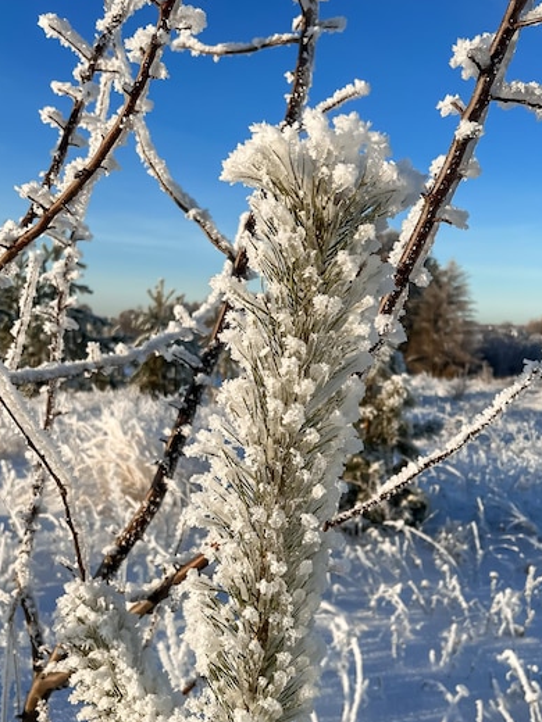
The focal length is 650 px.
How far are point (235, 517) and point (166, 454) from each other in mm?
729

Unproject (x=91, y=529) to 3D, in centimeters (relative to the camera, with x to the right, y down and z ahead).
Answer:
(-129, 121, 467)

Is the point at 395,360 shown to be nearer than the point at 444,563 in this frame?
No

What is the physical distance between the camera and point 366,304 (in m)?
0.43

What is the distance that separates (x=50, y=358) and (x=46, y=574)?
287 cm

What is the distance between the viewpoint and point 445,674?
3219mm

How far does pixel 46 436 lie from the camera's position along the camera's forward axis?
2.42 feet

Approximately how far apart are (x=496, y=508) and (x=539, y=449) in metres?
3.91

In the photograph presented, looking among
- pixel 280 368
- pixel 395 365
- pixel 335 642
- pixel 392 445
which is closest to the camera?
pixel 280 368

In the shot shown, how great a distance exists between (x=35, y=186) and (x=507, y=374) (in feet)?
80.0

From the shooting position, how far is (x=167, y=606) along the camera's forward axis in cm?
113

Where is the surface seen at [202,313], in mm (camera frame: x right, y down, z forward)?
(-130, -90, 1233)

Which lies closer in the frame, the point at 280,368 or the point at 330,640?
the point at 280,368

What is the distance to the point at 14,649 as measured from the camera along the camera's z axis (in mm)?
1271

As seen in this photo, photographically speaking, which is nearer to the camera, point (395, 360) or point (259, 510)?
point (259, 510)

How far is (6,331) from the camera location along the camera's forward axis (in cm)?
1371

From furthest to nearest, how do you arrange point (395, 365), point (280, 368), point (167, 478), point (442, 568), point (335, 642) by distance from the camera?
point (395, 365) > point (442, 568) > point (335, 642) > point (167, 478) > point (280, 368)

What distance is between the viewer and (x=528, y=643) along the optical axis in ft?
12.1

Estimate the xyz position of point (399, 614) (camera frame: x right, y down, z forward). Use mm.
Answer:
(761, 1500, 3843)

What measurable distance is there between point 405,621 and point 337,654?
0.51 metres

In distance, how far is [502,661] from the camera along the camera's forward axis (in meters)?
3.44

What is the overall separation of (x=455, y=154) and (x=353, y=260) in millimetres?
330

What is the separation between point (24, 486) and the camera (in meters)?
4.97
